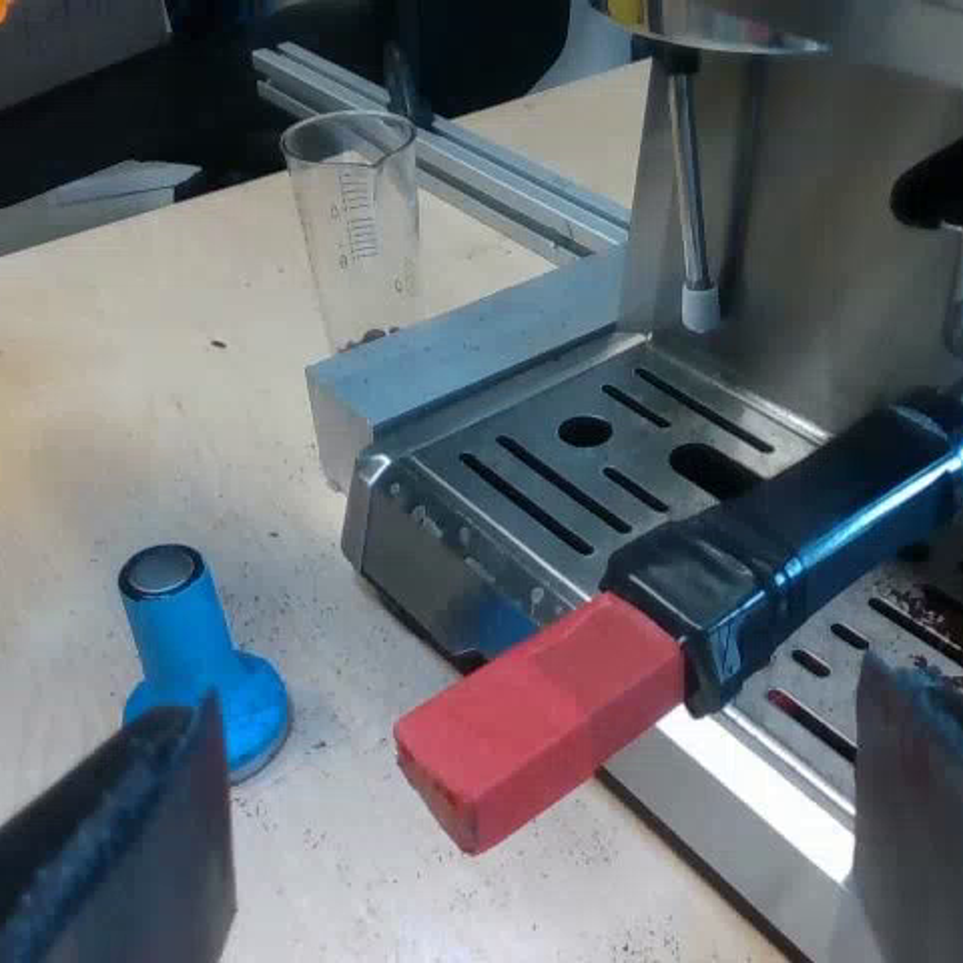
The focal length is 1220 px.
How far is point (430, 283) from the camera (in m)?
0.622
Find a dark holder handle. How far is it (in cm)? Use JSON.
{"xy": [833, 502], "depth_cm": 22.7}
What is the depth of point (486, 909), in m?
0.339
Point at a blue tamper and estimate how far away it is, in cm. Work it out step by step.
Position in the image: (193, 663)
Opposite edges: (121, 574), (252, 774)
Size in the image = √((252 - 121)² + (774 - 574)²) = 239 px
Real size ≈ 7.4 cm
Distance = focal length · real size / size in the image = 1220 · 7.4 / 239 = 37.8 cm
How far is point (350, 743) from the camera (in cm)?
38.8
